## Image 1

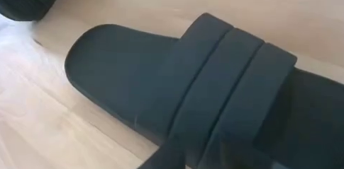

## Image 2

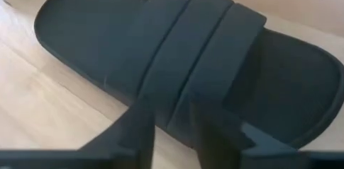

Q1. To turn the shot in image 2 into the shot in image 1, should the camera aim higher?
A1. yes

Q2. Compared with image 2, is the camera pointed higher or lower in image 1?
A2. higher

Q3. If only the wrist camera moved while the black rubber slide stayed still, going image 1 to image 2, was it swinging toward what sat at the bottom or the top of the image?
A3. the bottom

